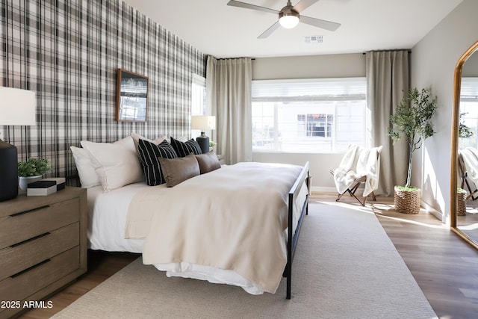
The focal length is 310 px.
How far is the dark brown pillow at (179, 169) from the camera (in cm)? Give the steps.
Edges: (162, 173), (198, 163)
Real span: about 33.4 cm
Span in the image = sqrt((198 - 162)^2 + (173 - 163)^2) = 37 px
Depth = focal length * real span / span in the image = 310 * 33.4 / 37 = 279.8 cm
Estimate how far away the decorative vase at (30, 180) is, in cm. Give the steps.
Edges: (18, 179), (42, 178)
Real span: about 16.2 cm
Span in the image = sqrt((42 - 18)^2 + (179 - 178)^2) = 24 px
Depth = focal length * real span / span in the image = 310 * 16.2 / 24 = 209.2 cm
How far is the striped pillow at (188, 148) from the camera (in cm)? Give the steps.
Edges: (170, 144), (200, 148)
Real span: about 33.4 cm
Span in the image = sqrt((200 - 170)^2 + (148 - 144)^2) = 30 px
Depth = focal length * real span / span in the image = 310 * 33.4 / 30 = 345.1 cm
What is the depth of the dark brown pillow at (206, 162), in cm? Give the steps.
Edges: (198, 165), (218, 159)
Real span: about 22.9 cm
Span in the image = sqrt((218 - 198)^2 + (165 - 159)^2) = 21 px
Depth = focal length * real span / span in the image = 310 * 22.9 / 21 = 338.0 cm
